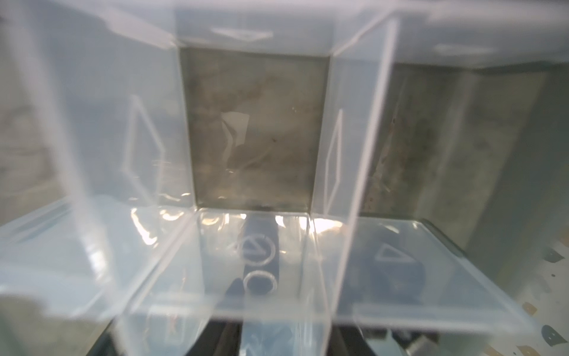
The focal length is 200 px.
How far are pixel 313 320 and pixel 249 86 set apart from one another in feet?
0.314

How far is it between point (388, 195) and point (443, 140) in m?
0.036

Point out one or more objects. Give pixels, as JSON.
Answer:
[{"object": "clear divider", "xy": [320, 278]}]

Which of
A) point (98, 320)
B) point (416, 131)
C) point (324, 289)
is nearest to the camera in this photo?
point (324, 289)

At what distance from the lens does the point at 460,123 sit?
0.098 metres

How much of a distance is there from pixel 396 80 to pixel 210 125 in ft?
0.293

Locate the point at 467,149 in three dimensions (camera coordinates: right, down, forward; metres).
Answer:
(0.096, -0.013, 0.103)

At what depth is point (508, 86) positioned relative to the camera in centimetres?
9.3

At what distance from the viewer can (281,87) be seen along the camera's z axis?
93mm

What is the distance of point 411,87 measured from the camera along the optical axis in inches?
3.61

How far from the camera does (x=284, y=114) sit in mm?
97

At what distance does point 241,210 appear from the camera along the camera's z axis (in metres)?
0.116

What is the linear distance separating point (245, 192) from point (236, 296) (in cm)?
4.8

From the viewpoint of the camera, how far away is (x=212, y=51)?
88 mm

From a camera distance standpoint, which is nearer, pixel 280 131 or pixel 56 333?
pixel 280 131

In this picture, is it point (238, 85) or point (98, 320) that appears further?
point (98, 320)

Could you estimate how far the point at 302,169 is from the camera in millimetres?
107

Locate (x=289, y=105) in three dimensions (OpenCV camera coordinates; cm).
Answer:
(0.4, -3.2, 9.6)
